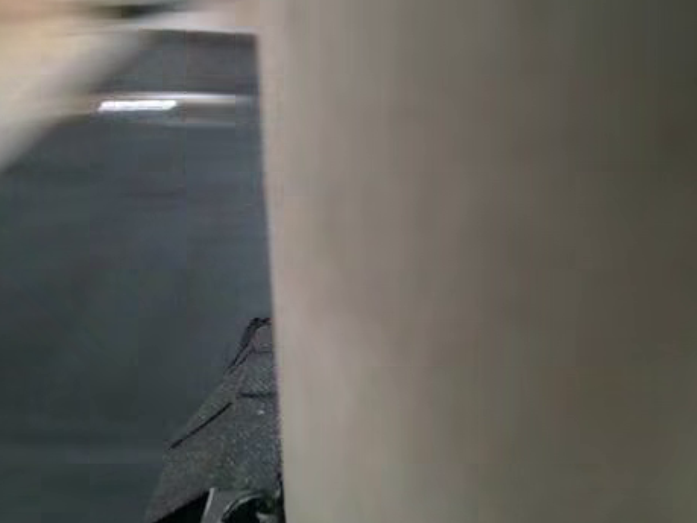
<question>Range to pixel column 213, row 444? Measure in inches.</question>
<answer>2.7 in</answer>
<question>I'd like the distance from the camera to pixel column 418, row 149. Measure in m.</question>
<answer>0.045 m</answer>
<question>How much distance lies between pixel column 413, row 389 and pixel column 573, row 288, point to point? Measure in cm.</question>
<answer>1.6 cm</answer>
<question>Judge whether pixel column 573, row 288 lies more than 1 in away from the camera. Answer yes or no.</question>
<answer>yes</answer>
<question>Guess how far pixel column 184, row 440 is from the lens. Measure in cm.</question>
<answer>6.9 cm</answer>
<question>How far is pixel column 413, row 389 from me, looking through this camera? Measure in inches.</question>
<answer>2.1 in</answer>
